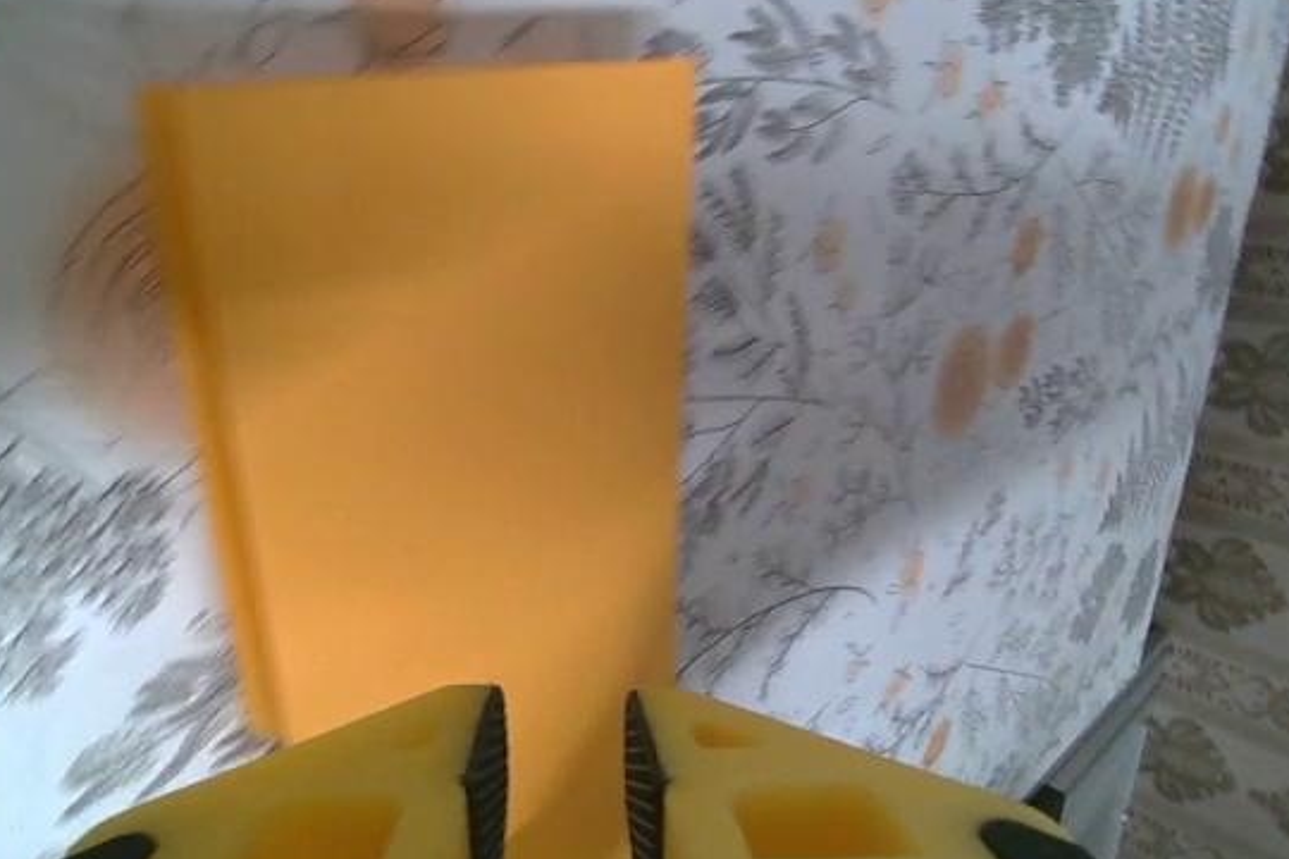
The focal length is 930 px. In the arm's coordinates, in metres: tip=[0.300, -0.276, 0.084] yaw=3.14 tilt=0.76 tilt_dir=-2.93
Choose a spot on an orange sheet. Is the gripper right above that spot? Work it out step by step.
Orange sheet: pixel (428, 268)
Spot straight below the gripper: (281, 535)
Gap right in the picture ≈ 0.028 m
Gap up in the picture ≈ 0.036 m
Picture right, in the arm's axes = (cos(yaw), sin(yaw)) = (cos(3.14), sin(3.14)) = (-1.000, 0.002)
Picture up, in the arm's axes = (-sin(yaw), cos(yaw)) = (-0.002, -1.000)
Move = gap right × picture right + gap up × picture up = 0.028 × (-1.000, 0.002) + 0.036 × (-0.002, -1.000) = (-0.028, -0.036) m
Target = tip + move = (0.300, -0.276) + (-0.028, -0.036) = (0.272, -0.312) m
Distance to move = √((-0.028)² + (-0.036)²) = 0.046 m
Lined up (within 0.02 m)? 0.046 ≥ 0.02, so no
